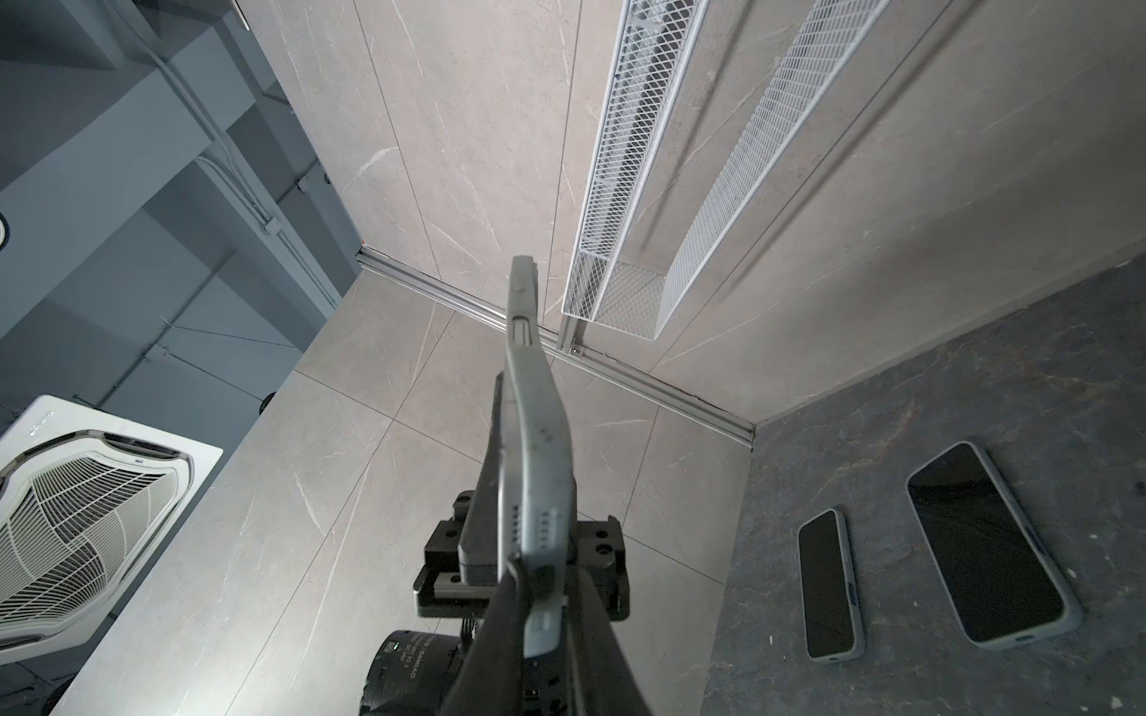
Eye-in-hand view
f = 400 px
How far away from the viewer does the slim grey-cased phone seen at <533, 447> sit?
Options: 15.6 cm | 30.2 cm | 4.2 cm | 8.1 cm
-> 8.1 cm
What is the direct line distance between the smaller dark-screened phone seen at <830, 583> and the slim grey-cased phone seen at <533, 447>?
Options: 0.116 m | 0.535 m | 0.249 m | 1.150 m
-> 0.535 m
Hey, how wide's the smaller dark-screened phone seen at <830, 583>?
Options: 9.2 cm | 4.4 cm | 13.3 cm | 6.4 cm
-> 6.4 cm
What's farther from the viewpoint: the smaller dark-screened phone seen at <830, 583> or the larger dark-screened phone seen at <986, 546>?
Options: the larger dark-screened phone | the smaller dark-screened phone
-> the smaller dark-screened phone
